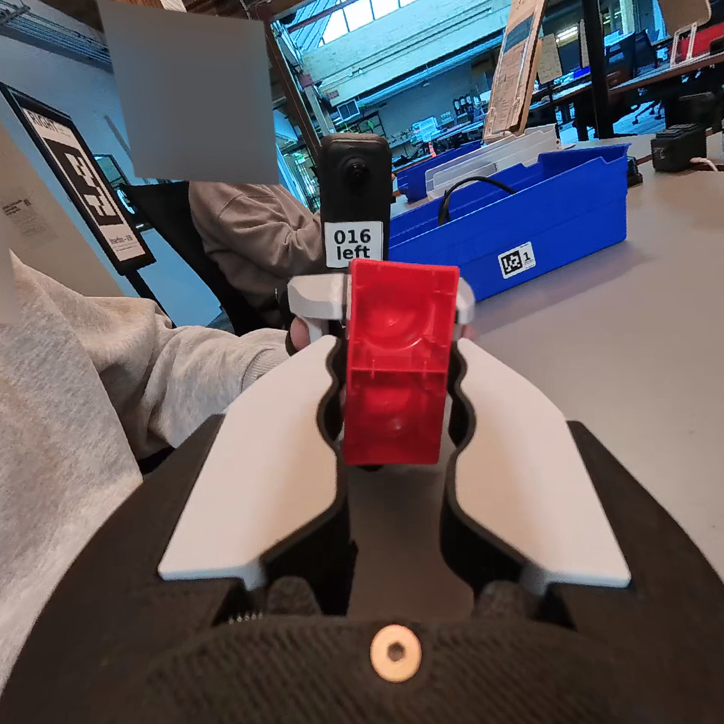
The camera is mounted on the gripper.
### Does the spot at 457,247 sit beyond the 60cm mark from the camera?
No

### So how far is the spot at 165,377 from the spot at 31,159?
~445.7cm

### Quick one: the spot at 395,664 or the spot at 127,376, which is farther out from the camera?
The spot at 127,376

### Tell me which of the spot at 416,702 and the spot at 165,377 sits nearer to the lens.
The spot at 416,702

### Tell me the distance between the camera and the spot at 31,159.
~369.6cm

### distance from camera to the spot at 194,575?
~6.5cm

